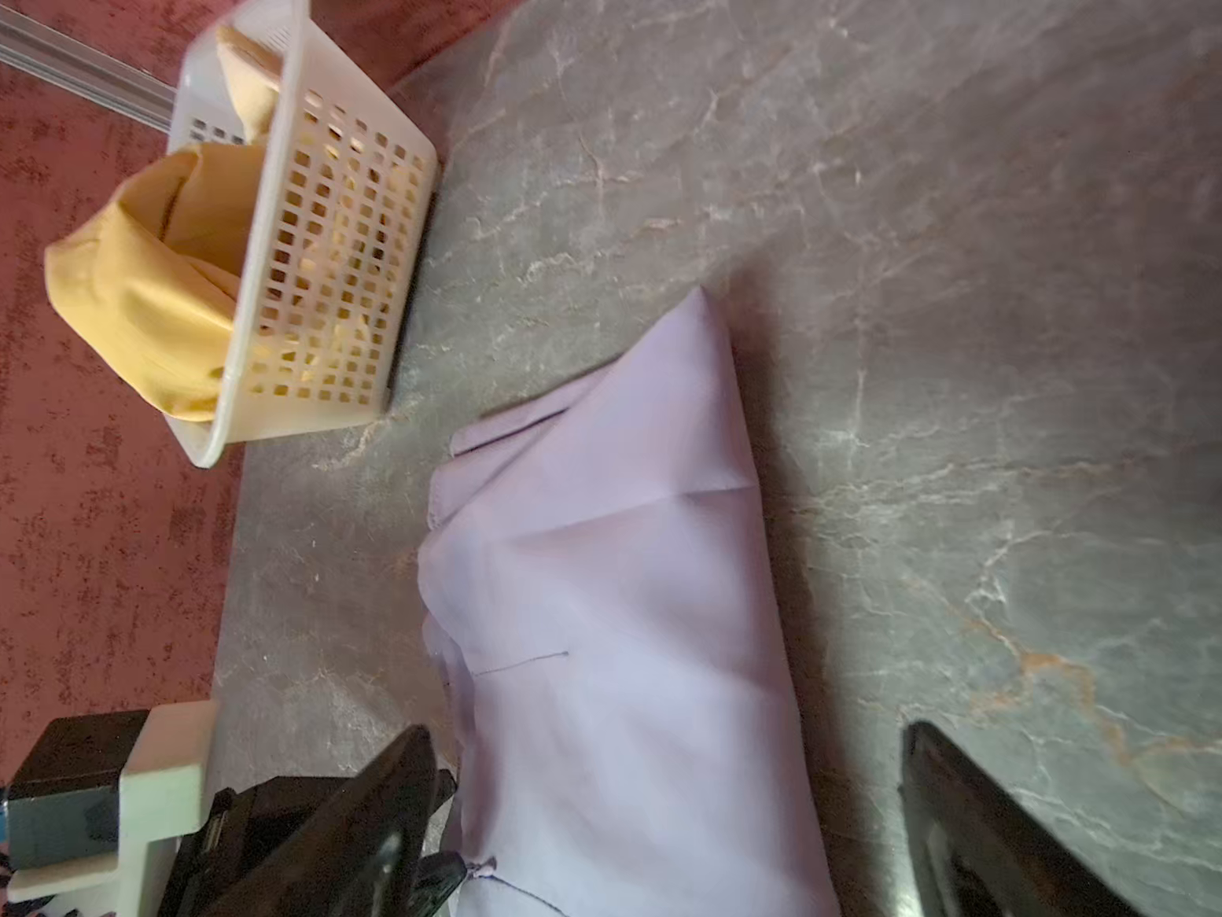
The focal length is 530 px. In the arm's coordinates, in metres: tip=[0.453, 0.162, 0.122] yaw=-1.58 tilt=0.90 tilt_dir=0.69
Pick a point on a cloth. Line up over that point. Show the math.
Cloth: at (634, 823)
Spot straight below the gripper: (861, 676)
Offset right in the picture ≈ -0.067 m
Offset up in the picture ≈ -0.047 m
Picture right, in the arm's axes = (cos(yaw), sin(yaw)) = (cos(-1.58), sin(-1.58)) = (-0.009, -1.000)
Picture up, in the arm's axes = (-sin(yaw), cos(yaw)) = (1.000, -0.009)
Move = offset right · picture right + offset up · picture up = -0.067 · (-0.009, -1.000) + (-0.047) · (1.000, -0.009) = (-0.046, 0.067) m
New position = tip + move = (0.453, 0.162) + (-0.046, 0.067) = (0.407, 0.229) m
Distance to move = √((-0.046)² + 0.067²) = 0.081 m
Lined up to begin with (within 0.02 m)? 0.081 ≥ 0.02, so no
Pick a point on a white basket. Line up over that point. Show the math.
White basket: at (351, 162)
Spot straight below the gripper: (861, 676)
Offset right in the picture ≈ -0.266 m
Offset up in the picture ≈ 0.259 m
Picture right, in the arm's axes = (cos(yaw), sin(yaw)) = (cos(-1.58), sin(-1.58)) = (-0.009, -1.000)
Picture up, in the arm's axes = (-sin(yaw), cos(yaw)) = (1.000, -0.009)
Move = offset right · picture right + offset up · picture up = -0.266 · (-0.009, -1.000) + 0.259 · (1.000, -0.009) = (0.261, 0.264) m
New position = tip + move = (0.453, 0.162) + (0.261, 0.264) = (0.714, 0.426) m
Distance to move = √(0.261² + 0.264²) = 0.371 m
Lined up to begin with (within 0.02 m)? 0.371 ≥ 0.02, so no
